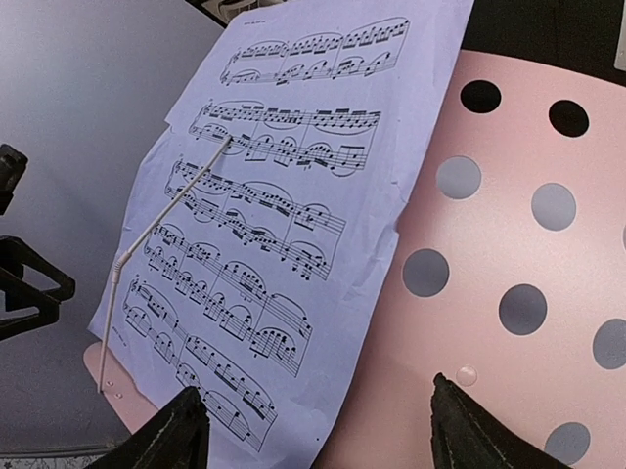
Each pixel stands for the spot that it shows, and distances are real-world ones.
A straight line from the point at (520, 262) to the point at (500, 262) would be 0.3 inches long.
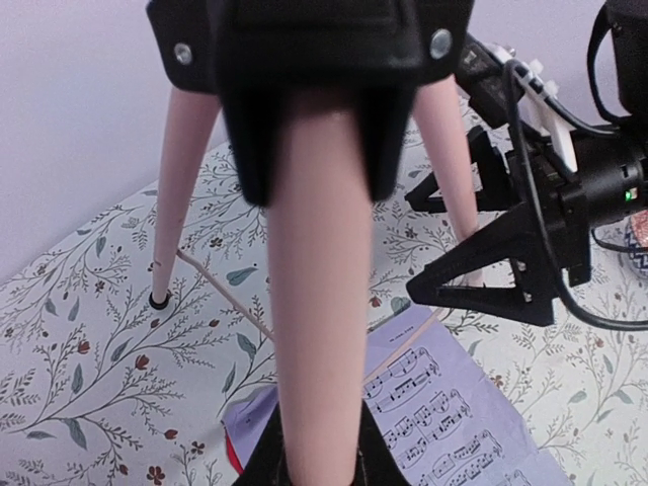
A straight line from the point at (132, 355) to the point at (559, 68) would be 29.0 inches long.
